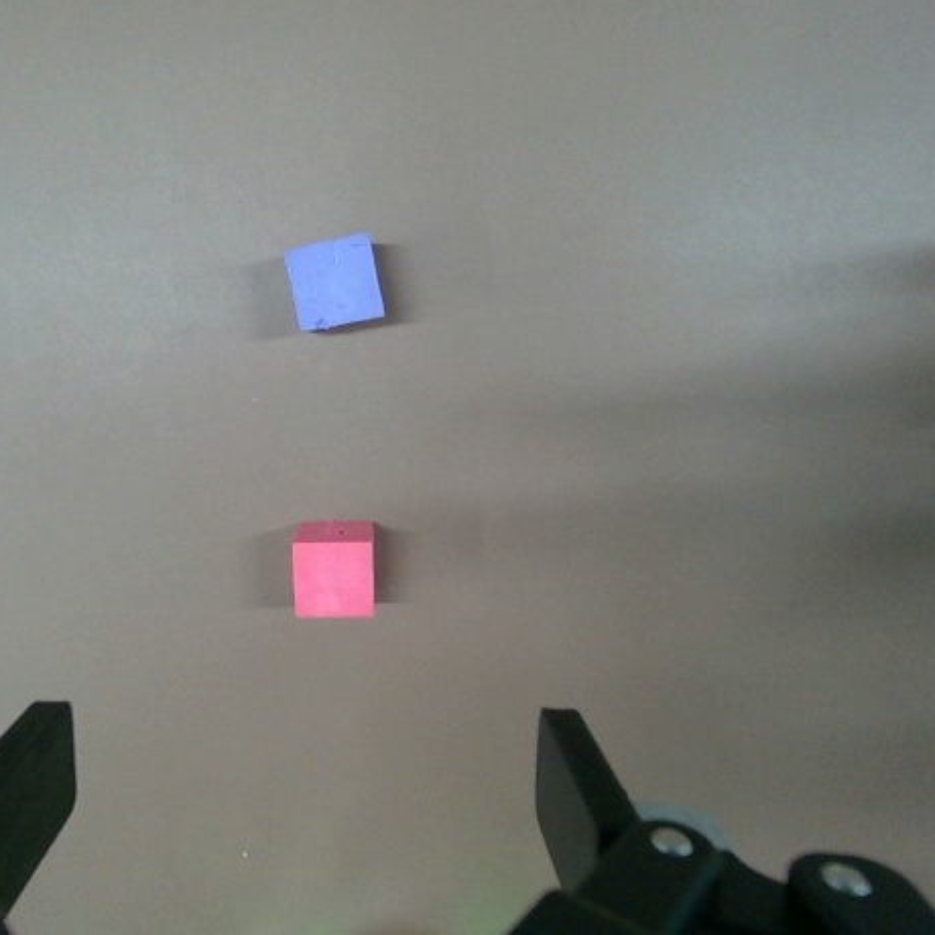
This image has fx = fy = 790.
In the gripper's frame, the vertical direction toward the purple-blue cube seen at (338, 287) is up.
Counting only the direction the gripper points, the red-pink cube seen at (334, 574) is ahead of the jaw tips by 425 millimeters.
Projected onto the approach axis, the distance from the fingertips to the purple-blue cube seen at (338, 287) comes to 408 millimeters.
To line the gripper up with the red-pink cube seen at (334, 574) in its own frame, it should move 7 millimeters to the left and 64 millimeters down.
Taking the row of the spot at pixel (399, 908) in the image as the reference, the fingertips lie above it.
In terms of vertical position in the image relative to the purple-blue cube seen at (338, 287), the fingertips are further down.
